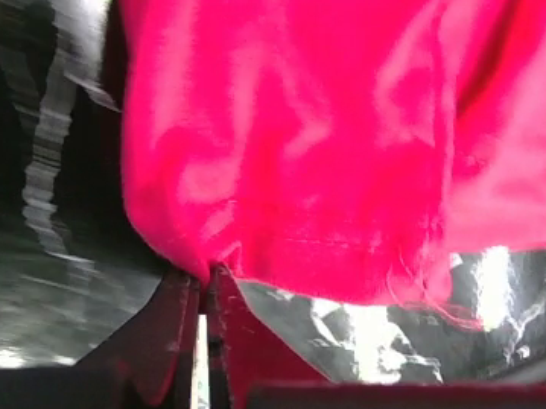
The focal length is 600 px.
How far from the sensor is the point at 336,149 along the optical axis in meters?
0.145

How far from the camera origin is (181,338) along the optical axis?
0.094m

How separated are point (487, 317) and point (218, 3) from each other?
15.3cm

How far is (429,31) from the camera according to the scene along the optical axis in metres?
0.140

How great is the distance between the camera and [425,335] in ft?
0.681

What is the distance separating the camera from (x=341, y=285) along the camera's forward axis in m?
0.155

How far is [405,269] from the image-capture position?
0.162 metres

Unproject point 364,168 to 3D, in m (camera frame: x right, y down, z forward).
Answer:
(0.022, -0.009, 0.149)

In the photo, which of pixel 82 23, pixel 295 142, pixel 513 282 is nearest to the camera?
pixel 82 23

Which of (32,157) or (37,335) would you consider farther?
(37,335)

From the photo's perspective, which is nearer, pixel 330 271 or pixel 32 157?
pixel 32 157

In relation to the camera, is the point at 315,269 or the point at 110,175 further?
the point at 315,269

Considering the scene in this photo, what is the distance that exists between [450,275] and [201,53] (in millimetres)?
116

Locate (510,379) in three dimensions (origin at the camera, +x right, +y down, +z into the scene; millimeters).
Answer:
(94, 69, 245)

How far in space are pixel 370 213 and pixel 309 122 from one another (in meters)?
0.030

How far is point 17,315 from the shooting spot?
136mm

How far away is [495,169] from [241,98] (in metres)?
0.077

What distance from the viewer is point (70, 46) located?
113 mm

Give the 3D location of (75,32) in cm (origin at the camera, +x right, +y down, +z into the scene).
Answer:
(-3.9, -3.4, 11.2)

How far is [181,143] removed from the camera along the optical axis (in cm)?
12.7

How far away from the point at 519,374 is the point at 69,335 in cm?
18.4

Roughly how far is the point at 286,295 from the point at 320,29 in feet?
0.246

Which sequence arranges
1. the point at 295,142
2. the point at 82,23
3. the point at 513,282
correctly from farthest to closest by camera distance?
1. the point at 513,282
2. the point at 295,142
3. the point at 82,23
